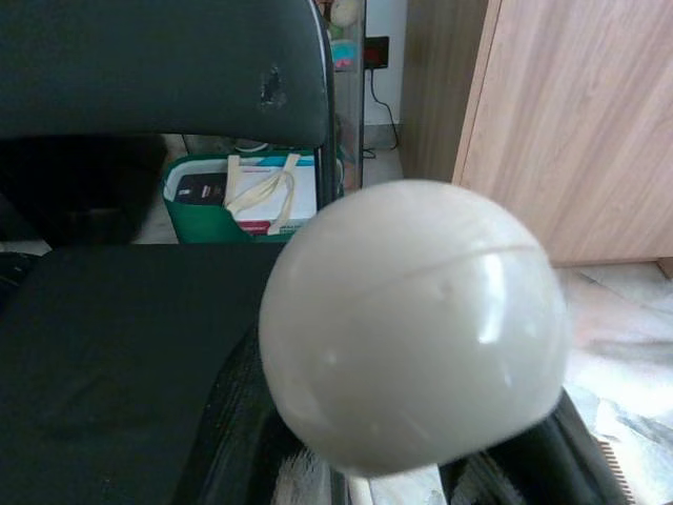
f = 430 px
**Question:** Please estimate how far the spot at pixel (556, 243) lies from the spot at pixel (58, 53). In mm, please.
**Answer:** 875 mm

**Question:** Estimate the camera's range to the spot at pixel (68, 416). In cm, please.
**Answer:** 40.4 cm

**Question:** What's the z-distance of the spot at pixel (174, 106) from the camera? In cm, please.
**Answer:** 38.5 cm

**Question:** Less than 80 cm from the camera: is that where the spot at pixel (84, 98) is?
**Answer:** yes

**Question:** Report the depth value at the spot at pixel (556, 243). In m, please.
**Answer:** 0.879 m

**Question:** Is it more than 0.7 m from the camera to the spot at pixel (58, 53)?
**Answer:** no

